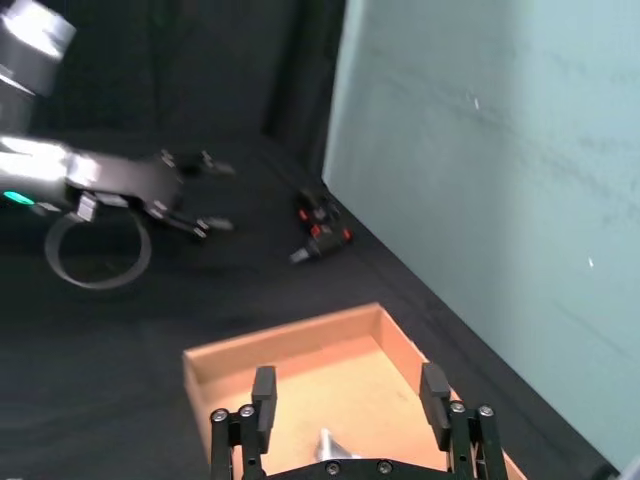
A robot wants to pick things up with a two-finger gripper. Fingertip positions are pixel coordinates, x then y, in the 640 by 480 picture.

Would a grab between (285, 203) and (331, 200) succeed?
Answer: No

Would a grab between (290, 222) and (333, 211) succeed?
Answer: Yes

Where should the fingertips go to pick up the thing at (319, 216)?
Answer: [[302, 229], [351, 225]]

